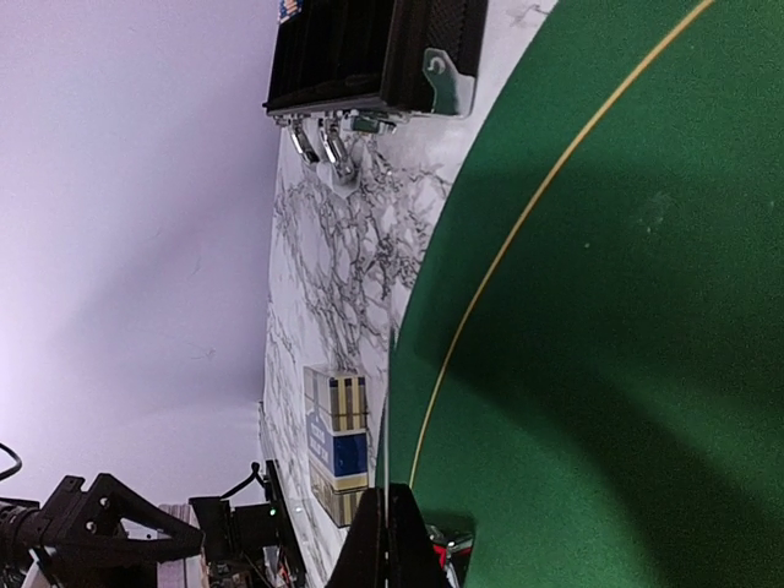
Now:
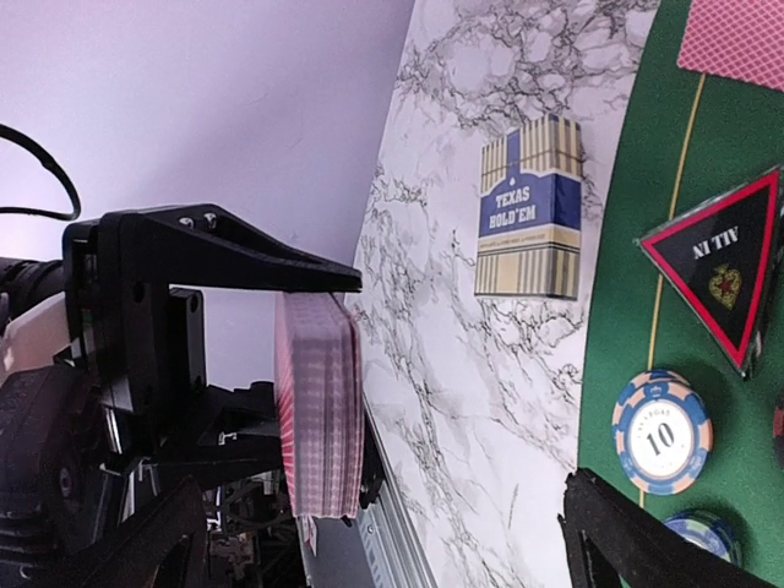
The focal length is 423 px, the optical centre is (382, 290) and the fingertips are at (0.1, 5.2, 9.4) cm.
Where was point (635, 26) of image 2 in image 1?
[396, 301]
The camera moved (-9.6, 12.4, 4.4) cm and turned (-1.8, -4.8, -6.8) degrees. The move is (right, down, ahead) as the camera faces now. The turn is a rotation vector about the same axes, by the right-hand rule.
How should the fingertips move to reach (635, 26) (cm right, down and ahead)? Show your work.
In image 1: (396, 301)
Lens distortion: too large to triangulate
Depth ≈ 14.6 cm
Right of the camera ≈ 11.8 cm
Down from the camera ≈ -12.4 cm
From the fingertips = (right, down, depth) − fingertips = (11.8, -12.4, 14.6) − (0.1, 5.2, 9.4) = (11.7, -17.6, 5.2) cm
Is that point where the fingertips would close? no
